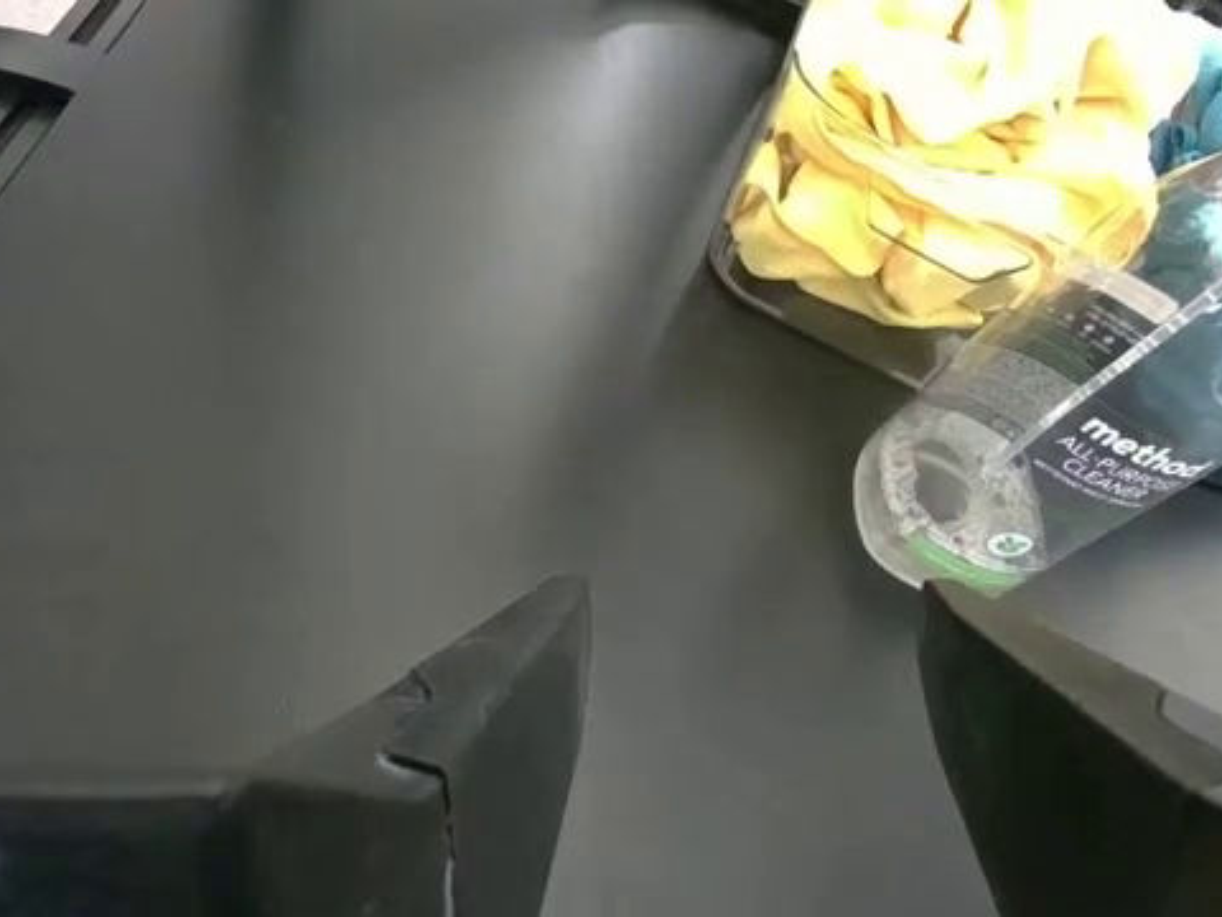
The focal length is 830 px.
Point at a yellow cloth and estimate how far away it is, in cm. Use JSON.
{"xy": [948, 164], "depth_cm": 35.2}
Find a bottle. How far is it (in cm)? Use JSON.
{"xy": [1141, 373], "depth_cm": 24.1}
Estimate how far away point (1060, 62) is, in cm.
33.2
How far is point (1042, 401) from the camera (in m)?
0.265
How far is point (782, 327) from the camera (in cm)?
39.6
